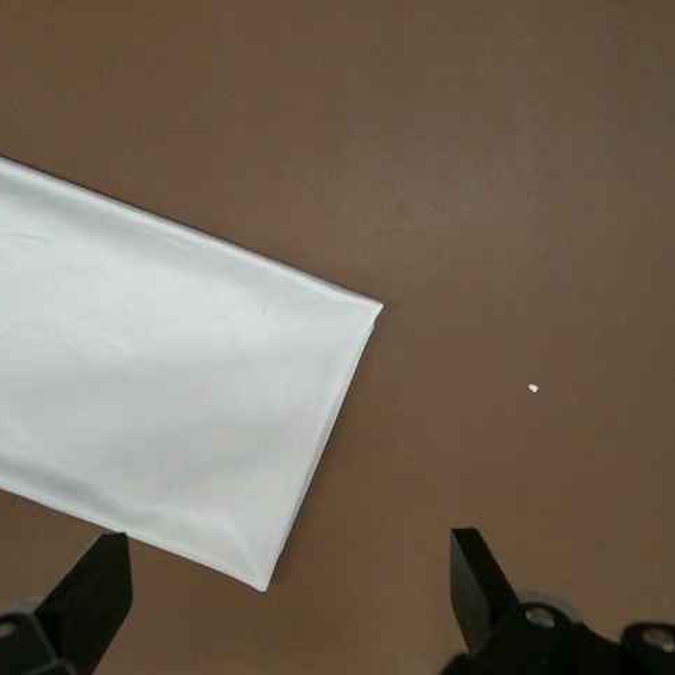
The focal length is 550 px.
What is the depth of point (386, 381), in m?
0.60
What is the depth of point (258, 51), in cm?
56.0
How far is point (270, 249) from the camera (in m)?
0.58
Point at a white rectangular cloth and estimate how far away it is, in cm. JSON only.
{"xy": [86, 355], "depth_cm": 59.7}
